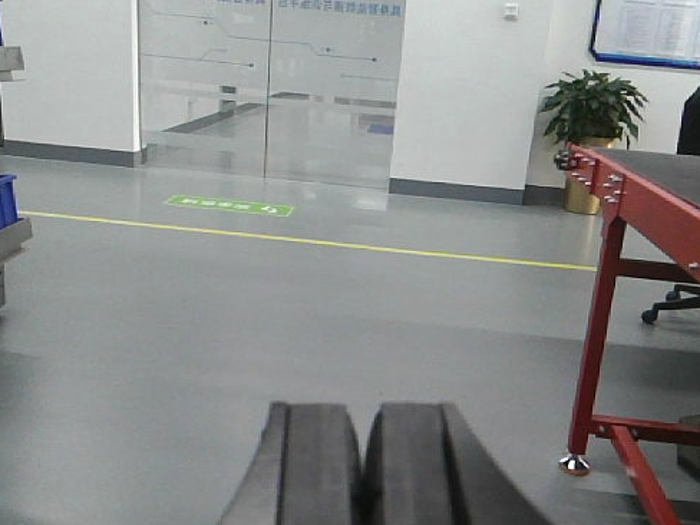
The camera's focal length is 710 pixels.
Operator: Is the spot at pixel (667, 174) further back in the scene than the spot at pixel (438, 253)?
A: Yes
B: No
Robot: B
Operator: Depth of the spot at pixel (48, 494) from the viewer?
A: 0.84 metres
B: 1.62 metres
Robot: B
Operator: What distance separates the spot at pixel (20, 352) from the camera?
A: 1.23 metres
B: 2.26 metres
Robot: B
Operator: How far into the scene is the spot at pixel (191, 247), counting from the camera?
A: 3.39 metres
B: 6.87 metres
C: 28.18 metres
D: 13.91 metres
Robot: A
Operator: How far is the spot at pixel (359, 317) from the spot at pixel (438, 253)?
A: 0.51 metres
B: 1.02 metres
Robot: B
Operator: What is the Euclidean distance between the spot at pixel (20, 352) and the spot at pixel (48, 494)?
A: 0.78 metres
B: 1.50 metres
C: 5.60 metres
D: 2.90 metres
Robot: A
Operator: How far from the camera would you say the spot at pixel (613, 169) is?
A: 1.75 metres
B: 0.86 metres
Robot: A
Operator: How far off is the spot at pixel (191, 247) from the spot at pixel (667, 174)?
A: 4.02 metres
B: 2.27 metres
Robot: B
